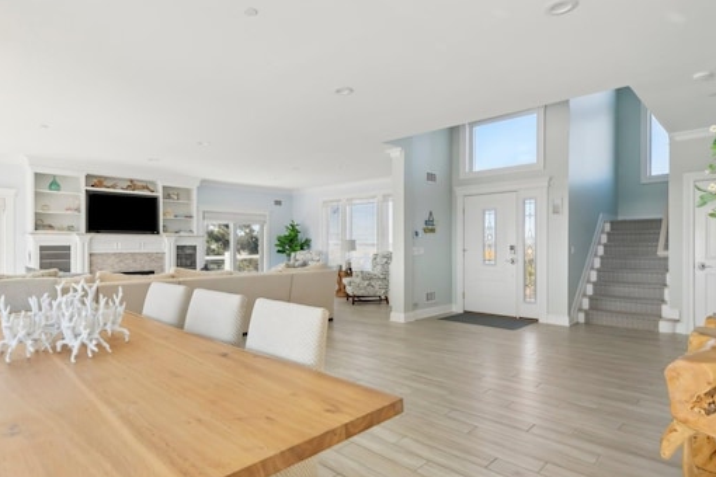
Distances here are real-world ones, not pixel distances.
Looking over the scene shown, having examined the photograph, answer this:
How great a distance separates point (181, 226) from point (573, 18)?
7.73 m

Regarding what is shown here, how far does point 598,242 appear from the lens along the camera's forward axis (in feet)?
23.2

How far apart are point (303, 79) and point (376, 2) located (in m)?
1.21

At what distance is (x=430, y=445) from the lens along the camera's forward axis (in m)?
2.33

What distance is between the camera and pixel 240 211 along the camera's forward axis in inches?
390

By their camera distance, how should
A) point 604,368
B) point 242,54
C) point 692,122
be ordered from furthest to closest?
point 692,122 → point 604,368 → point 242,54

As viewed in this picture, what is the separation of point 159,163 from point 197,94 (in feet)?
12.0

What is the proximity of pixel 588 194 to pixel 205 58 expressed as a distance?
614cm

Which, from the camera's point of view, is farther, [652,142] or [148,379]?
[652,142]

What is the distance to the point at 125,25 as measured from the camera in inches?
101

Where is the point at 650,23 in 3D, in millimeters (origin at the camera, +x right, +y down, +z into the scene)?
(1726, -1275, 2651)

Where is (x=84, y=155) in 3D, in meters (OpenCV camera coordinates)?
(-4.12, -1.26, 6.17)

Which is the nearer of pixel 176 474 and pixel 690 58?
pixel 176 474

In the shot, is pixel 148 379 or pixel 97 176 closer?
pixel 148 379

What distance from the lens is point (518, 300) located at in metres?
6.40

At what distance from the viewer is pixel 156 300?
2.32 metres

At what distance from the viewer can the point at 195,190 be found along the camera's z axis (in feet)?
28.1

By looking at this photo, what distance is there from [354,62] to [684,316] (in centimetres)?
493

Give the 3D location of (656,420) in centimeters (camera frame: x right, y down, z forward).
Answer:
(184, 113, 271)

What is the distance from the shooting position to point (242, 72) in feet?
10.8

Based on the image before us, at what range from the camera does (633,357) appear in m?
4.24

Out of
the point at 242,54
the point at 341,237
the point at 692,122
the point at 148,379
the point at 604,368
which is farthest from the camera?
the point at 341,237

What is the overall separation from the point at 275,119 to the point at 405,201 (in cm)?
224
